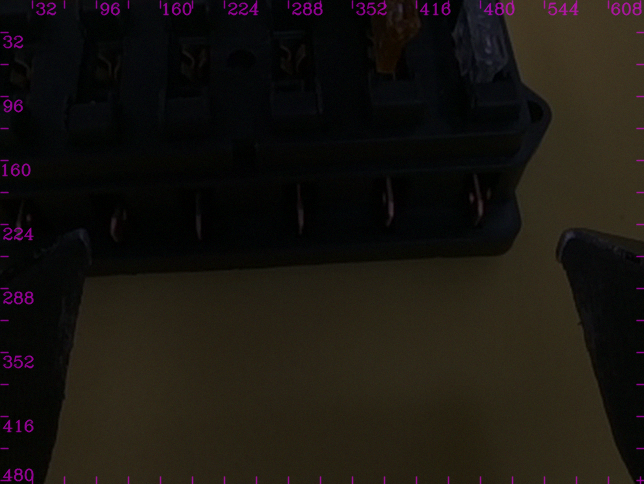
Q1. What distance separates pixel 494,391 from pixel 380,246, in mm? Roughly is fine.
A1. Around 33 mm

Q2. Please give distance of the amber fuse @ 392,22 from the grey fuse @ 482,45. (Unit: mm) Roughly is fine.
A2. Around 17 mm

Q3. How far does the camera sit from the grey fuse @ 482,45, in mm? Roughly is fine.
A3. Around 118 mm

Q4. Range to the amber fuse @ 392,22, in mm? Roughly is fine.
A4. Around 111 mm

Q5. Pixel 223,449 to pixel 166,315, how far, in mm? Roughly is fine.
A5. Around 28 mm

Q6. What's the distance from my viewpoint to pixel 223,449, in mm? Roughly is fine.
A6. Around 124 mm

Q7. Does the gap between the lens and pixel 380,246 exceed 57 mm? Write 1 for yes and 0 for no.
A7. 1

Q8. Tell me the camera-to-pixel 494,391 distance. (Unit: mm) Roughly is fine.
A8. Around 129 mm

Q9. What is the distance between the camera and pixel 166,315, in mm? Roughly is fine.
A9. Around 135 mm

